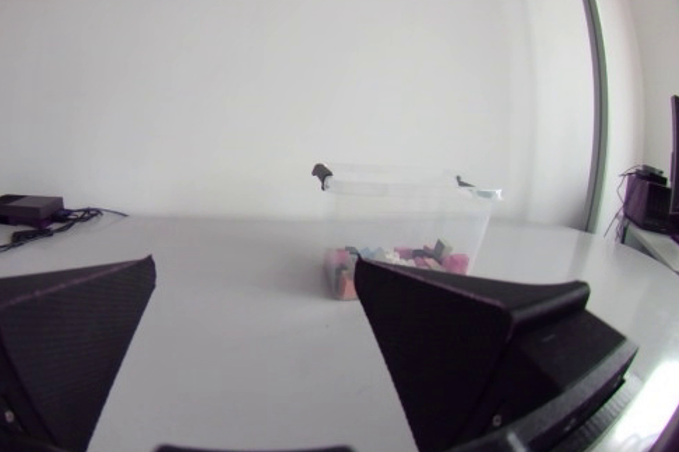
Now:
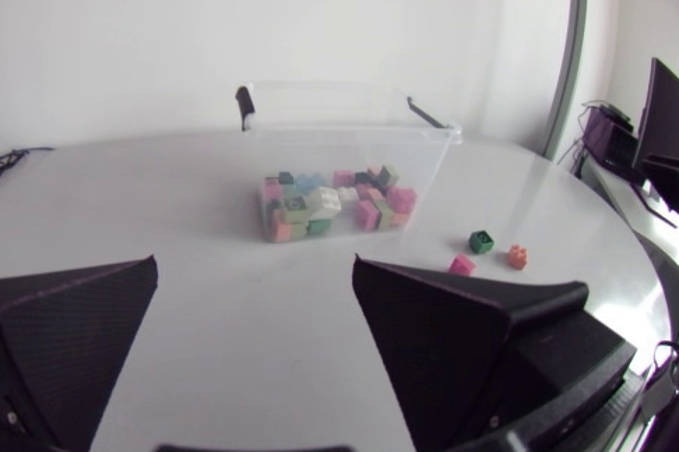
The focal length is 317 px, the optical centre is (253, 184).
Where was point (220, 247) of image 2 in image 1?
[289, 302]
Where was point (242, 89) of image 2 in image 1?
[318, 166]
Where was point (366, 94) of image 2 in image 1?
[421, 175]
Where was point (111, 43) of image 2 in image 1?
[195, 127]
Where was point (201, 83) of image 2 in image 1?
[274, 172]
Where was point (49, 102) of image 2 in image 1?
[131, 171]
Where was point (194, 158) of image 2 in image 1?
[264, 237]
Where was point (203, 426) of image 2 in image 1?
[263, 443]
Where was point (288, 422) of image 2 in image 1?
[353, 443]
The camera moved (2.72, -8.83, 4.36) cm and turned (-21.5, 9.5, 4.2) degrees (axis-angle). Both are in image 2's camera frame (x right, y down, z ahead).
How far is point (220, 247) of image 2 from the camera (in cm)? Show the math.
In image 1: (289, 302)
Lens distortion: too large to triangulate
Depth by eye ≈ 42.5 cm
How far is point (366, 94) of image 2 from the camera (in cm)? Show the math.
In image 1: (421, 175)
Lens distortion: too large to triangulate
Depth by eye ≈ 48.1 cm
